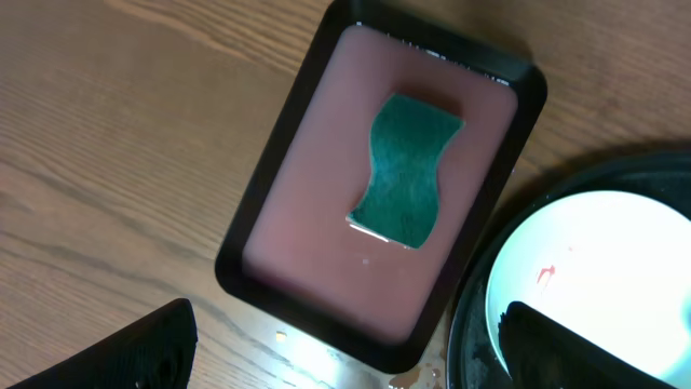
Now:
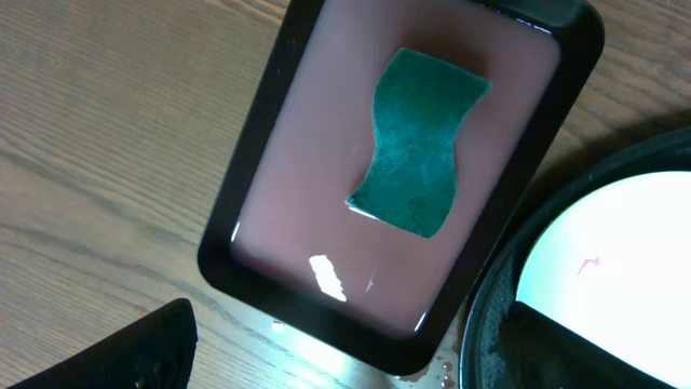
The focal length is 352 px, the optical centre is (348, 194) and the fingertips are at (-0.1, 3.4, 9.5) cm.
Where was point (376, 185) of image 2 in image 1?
[372, 203]
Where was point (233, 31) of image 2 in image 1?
[254, 79]
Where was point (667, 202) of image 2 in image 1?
[609, 218]
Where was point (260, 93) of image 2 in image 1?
[278, 127]
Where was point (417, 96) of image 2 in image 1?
[406, 131]
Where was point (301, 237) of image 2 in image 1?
[305, 250]
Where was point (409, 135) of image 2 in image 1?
[399, 162]
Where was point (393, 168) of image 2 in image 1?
[386, 189]
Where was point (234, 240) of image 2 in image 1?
[246, 253]
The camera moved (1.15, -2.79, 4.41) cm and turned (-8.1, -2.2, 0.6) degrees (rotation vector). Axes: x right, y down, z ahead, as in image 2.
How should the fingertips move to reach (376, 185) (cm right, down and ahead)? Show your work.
Same point in image 1: (372, 203)
Lens distortion: small
With the camera's turn undone = (372, 203) rotated by (8.1, 2.2, -0.6) degrees = (386, 153)
Disparity in y = 153 - 185 = -32 px
Pixels from centre = 153 - 194 = -41 px
Depth = (focal length · move down - pixels from centre · move ahead) / disparity = (352 · (-2.79) - (-41) · 4.41) / (-32) = (-982.08 - (-180.81)) / (-32) = -801.27 / (-32) = 25.0 cm
Right of the camera = (x - centre x) · depth / focal length = (376 - 348) · 25.0 / 352 = 2.0 cm
Down from the camera = (y - centre y) · depth / focal length = (185 - 194) · 25.0 / 352 = -0.6 cm
Offset = (right, down, depth) - fingertips = (2.0, -0.6, 25.0) - (-0.1, 3.4, 9.5) = (2.1, -4.0, 15.5) cm
If I closed now, would that point be between the fingertips? no
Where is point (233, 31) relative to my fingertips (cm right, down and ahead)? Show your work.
Same point in image 1: (254, 79)
Lens distortion: small
With the camera's turn undone = (254, 79) rotated by (8.1, 2.2, -0.6) degrees = (262, 23)
Disparity in x = 262 - 233 = 29 px
Pixels from centre = 262 - 348 = -86 px
Depth = (focal length · move right - pixels from centre · move ahead) / disparity = (352 · 1.15 - (-86) · 4.41) / 29 = (404.8 - (-379.26)) / 29 = 784.06 / 29 = 27.0 cm
Right of the camera = (x - centre x) · depth / focal length = (233 - 348) · 27.0 / 352 = -8.8 cm
Down from the camera = (y - centre y) · depth / focal length = (31 - 194) · 27.0 / 352 = -12.5 cm
Offset = (right, down, depth) - fingertips = (-8.8, -12.5, 27.0) - (-0.1, 3.4, 9.5) = (-8.7, -15.9, 17.5) cm
If I closed now, would that point be between the fingertips? no
